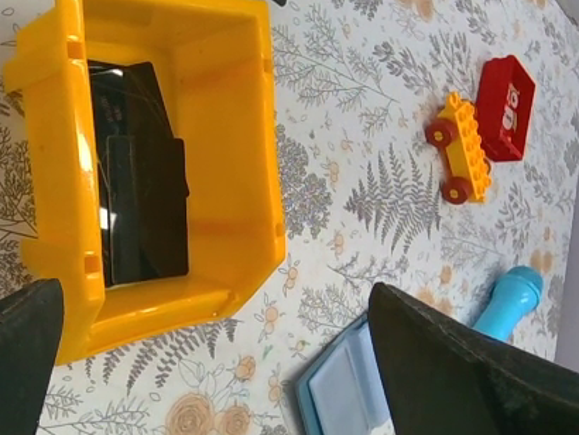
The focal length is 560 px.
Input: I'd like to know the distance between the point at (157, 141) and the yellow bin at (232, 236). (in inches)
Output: Straight line: 2.9 inches.
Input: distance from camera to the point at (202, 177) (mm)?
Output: It's 335 millimeters away.
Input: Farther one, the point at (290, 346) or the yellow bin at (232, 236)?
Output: My answer is the point at (290, 346).
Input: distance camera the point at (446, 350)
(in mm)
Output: That's 103 millimeters.
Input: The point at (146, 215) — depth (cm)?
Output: Depth: 32.2 centimeters.
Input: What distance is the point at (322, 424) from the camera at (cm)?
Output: I'd say 43.4 centimeters.
